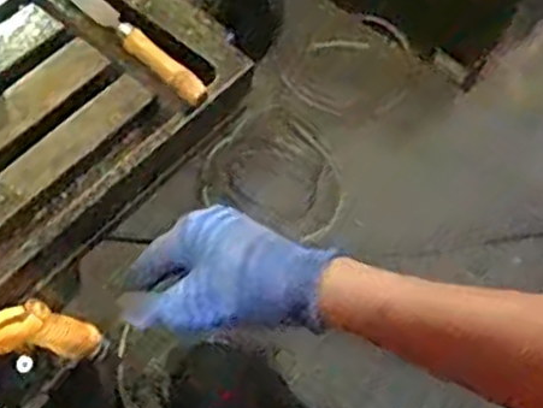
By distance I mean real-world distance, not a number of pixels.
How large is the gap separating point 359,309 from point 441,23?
53.18 inches

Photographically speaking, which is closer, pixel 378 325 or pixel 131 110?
pixel 378 325

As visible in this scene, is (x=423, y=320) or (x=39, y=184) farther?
(x=39, y=184)

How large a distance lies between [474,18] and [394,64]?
0.232 meters

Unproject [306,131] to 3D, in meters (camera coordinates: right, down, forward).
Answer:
(0.066, -0.145, 1.697)

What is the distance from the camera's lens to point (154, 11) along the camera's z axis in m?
0.638

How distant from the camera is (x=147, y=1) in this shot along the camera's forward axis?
25.50 inches

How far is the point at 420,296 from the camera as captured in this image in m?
0.480

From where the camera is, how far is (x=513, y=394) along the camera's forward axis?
48.0 cm

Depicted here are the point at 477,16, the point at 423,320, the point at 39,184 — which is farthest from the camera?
the point at 477,16

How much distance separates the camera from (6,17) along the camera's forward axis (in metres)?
0.614

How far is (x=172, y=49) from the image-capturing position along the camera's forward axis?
62.6cm

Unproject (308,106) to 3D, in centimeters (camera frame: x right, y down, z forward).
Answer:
(7.1, -19.6, 170.2)

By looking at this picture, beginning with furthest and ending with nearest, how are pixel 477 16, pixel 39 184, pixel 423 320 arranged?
1. pixel 477 16
2. pixel 39 184
3. pixel 423 320

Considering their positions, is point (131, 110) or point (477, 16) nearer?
point (131, 110)

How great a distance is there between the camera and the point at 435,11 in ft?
5.549

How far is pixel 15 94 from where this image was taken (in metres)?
0.577

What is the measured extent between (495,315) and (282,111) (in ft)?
4.010

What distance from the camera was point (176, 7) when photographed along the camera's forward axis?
650mm

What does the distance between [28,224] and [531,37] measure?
1.366 meters

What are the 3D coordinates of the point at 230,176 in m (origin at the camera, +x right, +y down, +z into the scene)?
(-0.080, -0.052, 1.570)

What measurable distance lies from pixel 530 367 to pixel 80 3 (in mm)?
412

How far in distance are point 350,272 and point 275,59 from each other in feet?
3.906
